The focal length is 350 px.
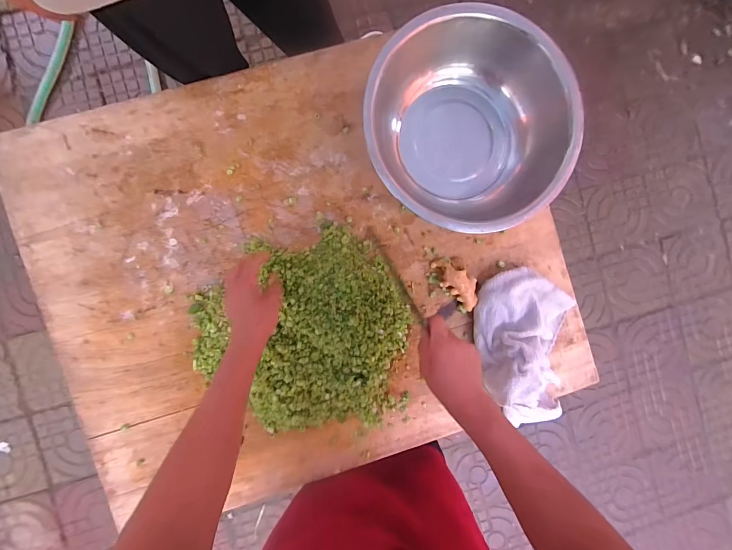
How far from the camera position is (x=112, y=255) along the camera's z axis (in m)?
0.603

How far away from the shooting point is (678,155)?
130.4cm

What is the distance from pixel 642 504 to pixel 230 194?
1.756 m

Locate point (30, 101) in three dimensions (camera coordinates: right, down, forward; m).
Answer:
(-1.092, -0.564, 1.134)

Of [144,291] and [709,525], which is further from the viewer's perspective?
[709,525]

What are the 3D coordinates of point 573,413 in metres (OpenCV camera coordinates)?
(0.783, 0.522, 1.313)

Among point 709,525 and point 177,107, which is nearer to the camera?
point 177,107

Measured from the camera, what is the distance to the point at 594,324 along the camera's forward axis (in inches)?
51.36

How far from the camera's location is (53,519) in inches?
45.49

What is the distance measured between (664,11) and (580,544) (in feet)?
6.342

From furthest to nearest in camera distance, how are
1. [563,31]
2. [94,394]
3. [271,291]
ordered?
[563,31] → [94,394] → [271,291]

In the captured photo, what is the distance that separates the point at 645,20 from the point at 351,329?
5.708 feet

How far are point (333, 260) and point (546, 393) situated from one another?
0.482 meters

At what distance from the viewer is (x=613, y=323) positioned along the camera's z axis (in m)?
1.306

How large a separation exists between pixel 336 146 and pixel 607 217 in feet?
3.790

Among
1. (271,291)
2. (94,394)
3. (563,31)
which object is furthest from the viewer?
(563,31)

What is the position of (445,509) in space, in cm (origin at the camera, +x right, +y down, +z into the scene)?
(13.6, 40.2, 59.8)

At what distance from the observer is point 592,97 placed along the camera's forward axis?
130.2cm

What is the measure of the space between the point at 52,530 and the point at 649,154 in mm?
2490

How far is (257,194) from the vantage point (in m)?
0.622

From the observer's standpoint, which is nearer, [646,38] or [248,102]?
[248,102]

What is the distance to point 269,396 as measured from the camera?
0.580 metres

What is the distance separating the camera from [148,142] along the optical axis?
60.5 centimetres
